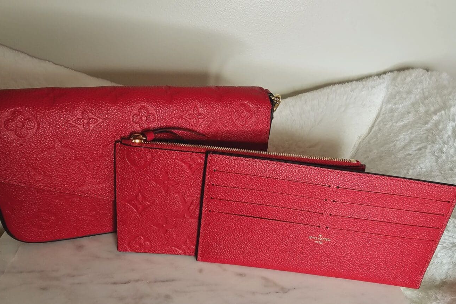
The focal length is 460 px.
Input: What size is the zipper pull tab seen at (157, 131) along its longest edge, in centimeters? Just the number.
Output: 6
Input: the depth at the zipper pull tab seen at (157, 131), in centimeters? Just the number.
Output: 36
